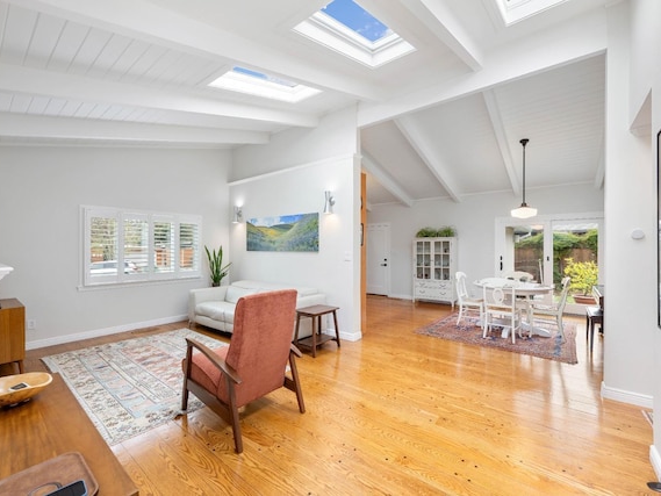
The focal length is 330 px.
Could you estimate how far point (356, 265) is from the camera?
4.63 m

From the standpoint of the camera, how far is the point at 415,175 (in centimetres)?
709

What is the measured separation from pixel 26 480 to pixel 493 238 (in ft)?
25.2

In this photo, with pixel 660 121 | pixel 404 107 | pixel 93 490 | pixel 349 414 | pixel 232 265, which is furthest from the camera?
pixel 232 265

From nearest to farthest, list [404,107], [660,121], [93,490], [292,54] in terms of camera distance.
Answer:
1. [93,490]
2. [660,121]
3. [292,54]
4. [404,107]

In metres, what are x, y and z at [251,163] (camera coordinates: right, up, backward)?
(-1.49, 1.60, -6.16)

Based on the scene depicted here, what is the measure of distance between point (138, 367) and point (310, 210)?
301cm

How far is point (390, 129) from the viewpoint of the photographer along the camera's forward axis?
558cm

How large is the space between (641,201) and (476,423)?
7.28ft

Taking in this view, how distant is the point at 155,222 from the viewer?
537cm

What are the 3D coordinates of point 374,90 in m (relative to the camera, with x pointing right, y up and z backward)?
(0.55, 1.99, -4.14)

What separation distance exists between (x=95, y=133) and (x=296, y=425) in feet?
13.9

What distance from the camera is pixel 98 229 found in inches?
187

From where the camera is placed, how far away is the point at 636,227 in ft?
8.88

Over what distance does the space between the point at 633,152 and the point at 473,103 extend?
233 centimetres

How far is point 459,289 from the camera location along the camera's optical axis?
17.5ft

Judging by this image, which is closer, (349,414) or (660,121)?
(660,121)

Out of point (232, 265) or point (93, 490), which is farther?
point (232, 265)

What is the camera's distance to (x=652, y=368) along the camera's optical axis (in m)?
2.74

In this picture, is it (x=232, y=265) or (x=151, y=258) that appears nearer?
(x=151, y=258)

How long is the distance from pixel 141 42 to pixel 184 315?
4329 mm

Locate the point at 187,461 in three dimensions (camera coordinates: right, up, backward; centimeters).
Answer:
(-89, -133, -204)

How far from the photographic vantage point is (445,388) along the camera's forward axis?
3.12 m
